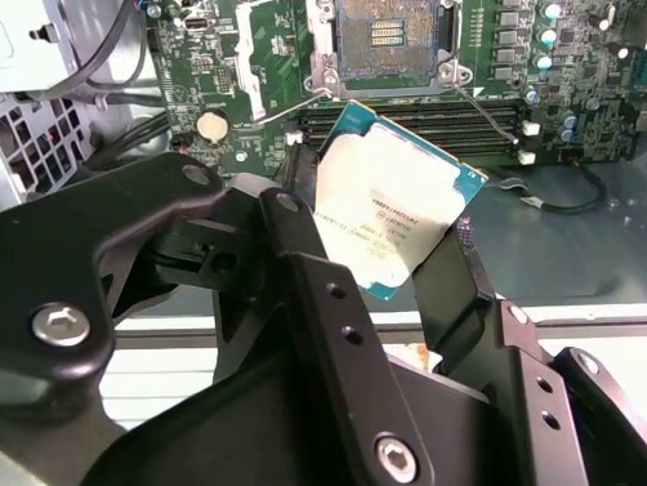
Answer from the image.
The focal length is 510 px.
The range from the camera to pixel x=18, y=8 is 0.221 m.
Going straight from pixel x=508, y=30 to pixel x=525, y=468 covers 0.277 m.
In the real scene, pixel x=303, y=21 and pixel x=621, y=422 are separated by 0.267 m, point to point.
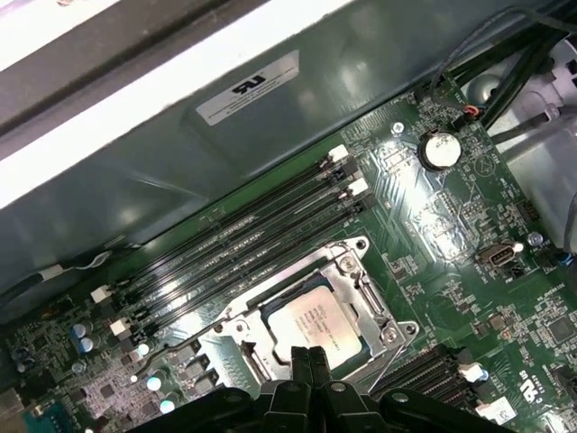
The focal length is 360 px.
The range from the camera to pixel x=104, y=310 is 0.188 m.
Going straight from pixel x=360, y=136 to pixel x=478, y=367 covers 0.139 m.
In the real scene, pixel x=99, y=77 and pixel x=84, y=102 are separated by 0.005 m, point to point.
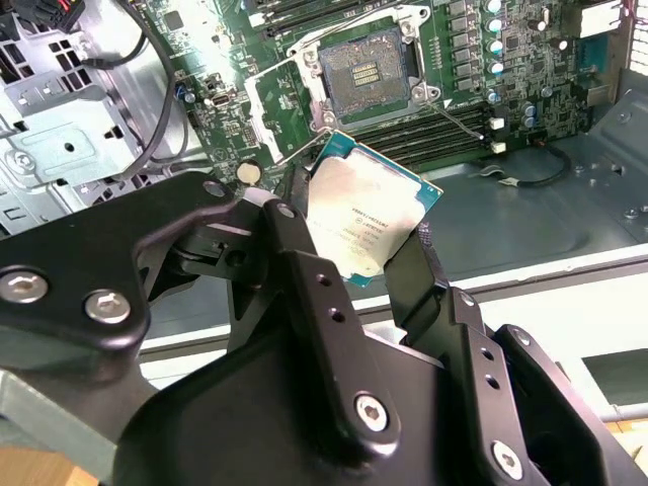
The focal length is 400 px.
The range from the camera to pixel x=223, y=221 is 0.105 m.
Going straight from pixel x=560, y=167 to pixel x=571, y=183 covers 0.025 m.
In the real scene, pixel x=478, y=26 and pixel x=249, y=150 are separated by 0.193 m, point to point.
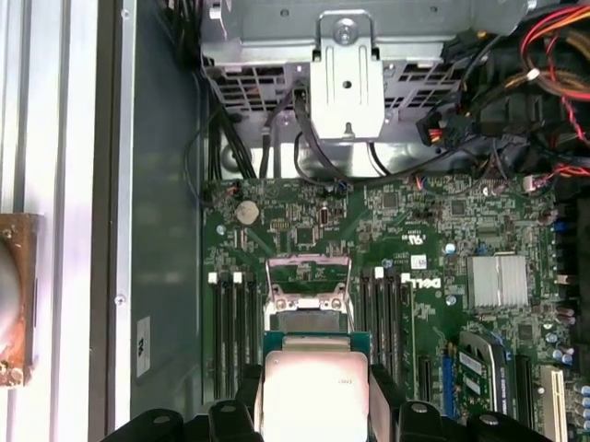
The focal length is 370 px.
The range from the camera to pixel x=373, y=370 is 0.145 m.
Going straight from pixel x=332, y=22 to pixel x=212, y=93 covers 0.127 m.
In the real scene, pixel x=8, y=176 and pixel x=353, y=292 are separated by 0.343 m, point to point.
